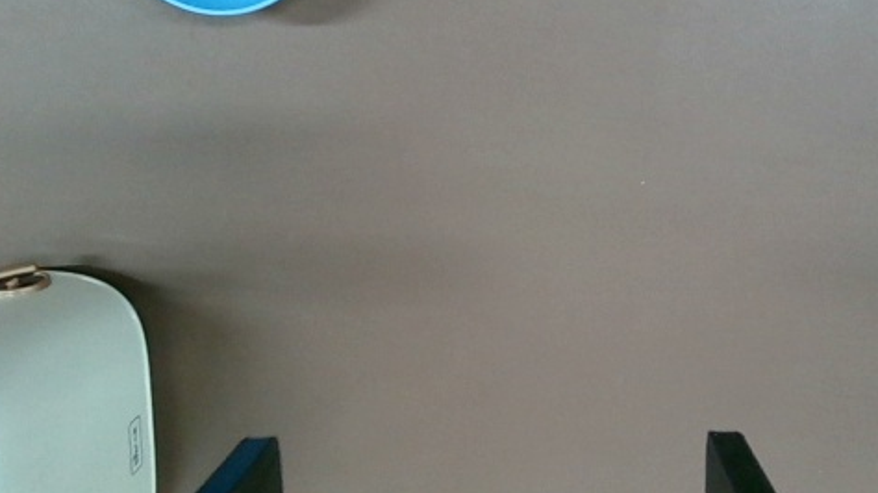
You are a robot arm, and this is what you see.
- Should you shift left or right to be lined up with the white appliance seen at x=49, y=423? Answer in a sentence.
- To bring the tool in line with the white appliance seen at x=49, y=423, nudge it left.
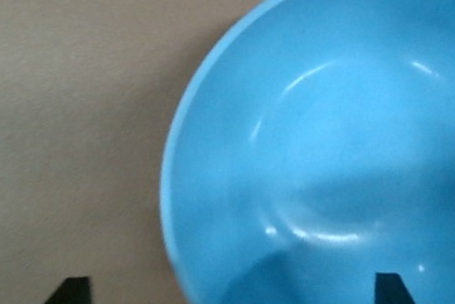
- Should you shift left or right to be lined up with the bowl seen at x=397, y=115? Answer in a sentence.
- To bring the tool in line with the bowl seen at x=397, y=115, nudge it right.
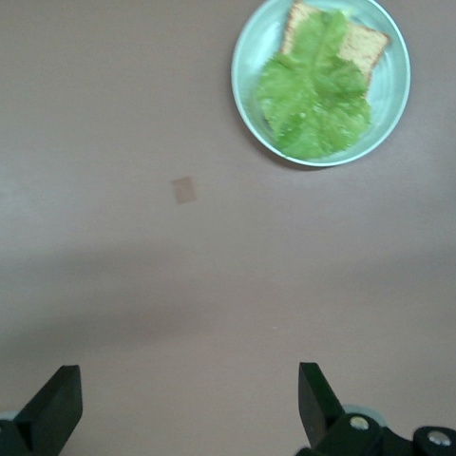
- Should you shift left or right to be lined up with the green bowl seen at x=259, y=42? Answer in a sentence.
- To bring the tool in line with the green bowl seen at x=259, y=42, nudge it right.
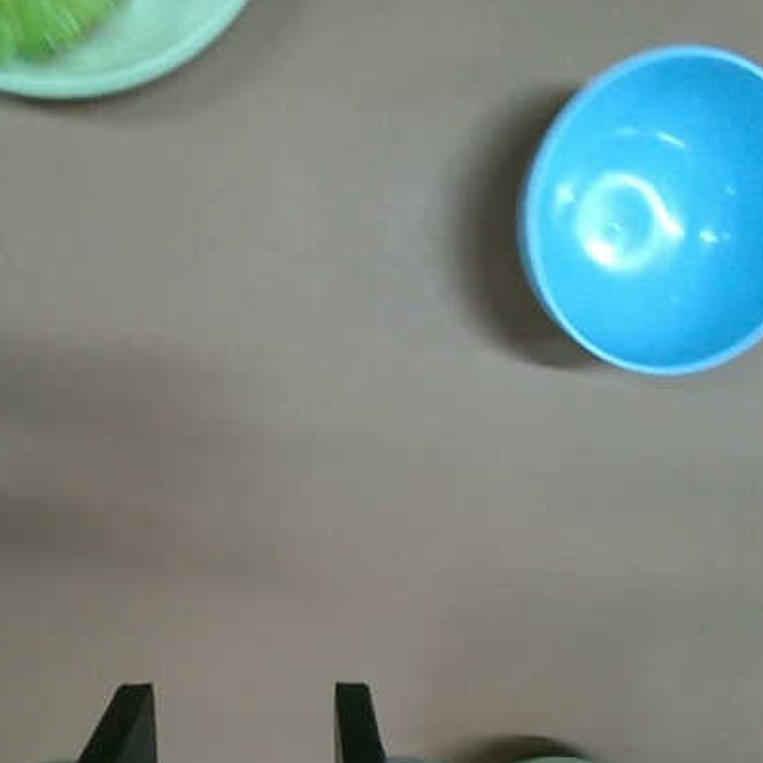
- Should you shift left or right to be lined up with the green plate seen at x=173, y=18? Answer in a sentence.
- To bring the tool in line with the green plate seen at x=173, y=18, nudge it left.
